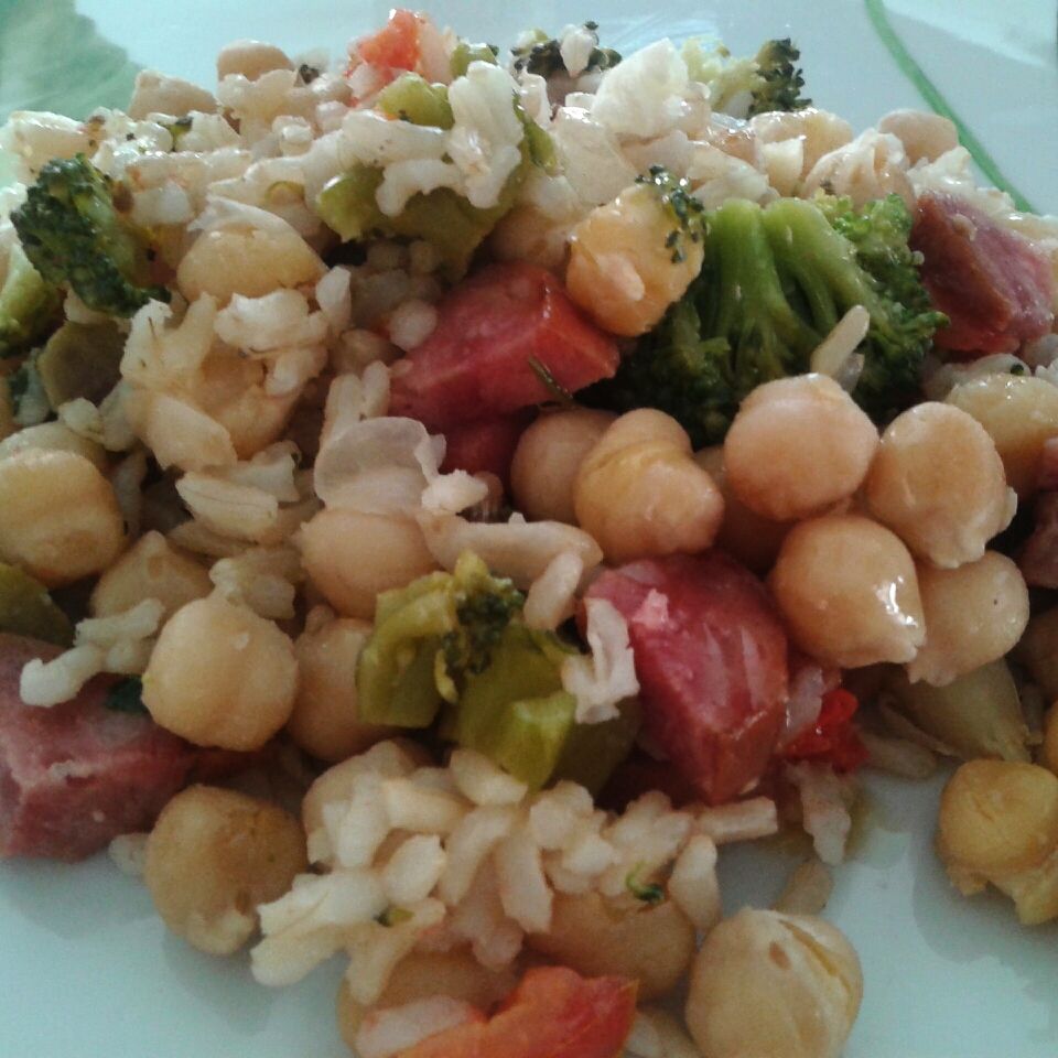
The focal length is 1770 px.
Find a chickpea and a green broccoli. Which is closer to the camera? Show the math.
Chickpea: at (425, 985), depth ≈ 12.4 cm
Green broccoli: at (784, 311), depth ≈ 14.8 cm
Depths: 12.4 < 14.8
Answer: chickpea
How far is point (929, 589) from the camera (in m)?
0.137
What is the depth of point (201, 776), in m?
0.139
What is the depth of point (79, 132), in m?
0.167
